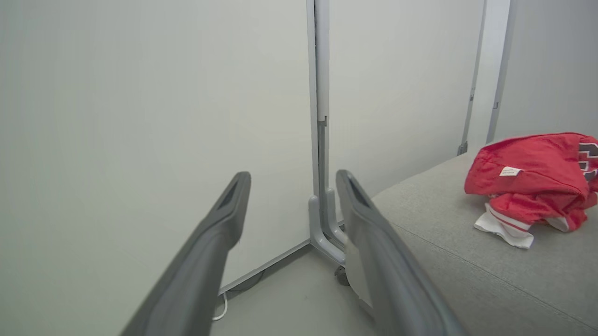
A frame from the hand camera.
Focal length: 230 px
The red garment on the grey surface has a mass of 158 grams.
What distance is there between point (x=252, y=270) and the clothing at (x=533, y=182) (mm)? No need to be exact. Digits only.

685

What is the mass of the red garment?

The mass of the red garment is 158 grams.

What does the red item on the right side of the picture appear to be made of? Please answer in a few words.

Soft woven or knitted fabric.

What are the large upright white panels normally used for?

They are normally used to divide or screen off an area of a room.

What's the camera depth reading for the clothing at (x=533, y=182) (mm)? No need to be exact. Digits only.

332

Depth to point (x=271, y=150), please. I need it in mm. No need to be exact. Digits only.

633

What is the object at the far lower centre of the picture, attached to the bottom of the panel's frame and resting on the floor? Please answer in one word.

Caster

